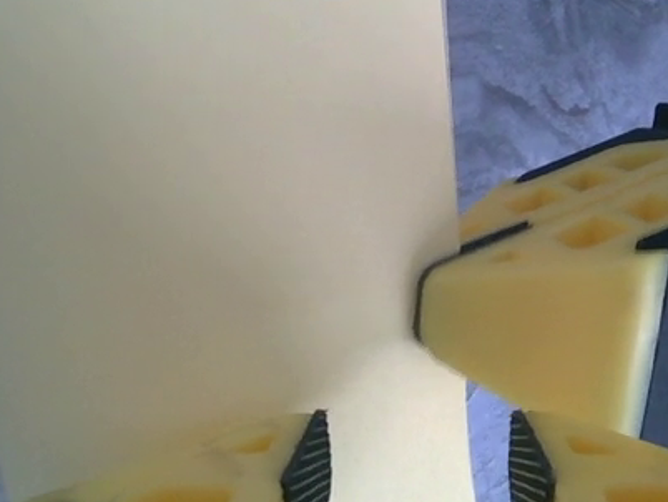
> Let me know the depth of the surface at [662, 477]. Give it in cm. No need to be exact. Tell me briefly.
In camera coordinates, the surface at [662, 477] has a depth of 7 cm.
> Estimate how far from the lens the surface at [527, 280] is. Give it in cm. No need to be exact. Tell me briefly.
From where the picture was taken, the surface at [527, 280] is about 10 cm away.
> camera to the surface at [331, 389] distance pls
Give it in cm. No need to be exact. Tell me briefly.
In camera coordinates, the surface at [331, 389] has a depth of 12 cm.
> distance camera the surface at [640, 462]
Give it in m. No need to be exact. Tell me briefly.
Measured from the camera, the surface at [640, 462] is 0.07 m away.
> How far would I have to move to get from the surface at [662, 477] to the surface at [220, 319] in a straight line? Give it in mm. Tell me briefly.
The Euclidean distance from the surface at [662, 477] to the surface at [220, 319] measures 70 mm.
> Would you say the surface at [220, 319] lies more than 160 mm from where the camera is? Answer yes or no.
No
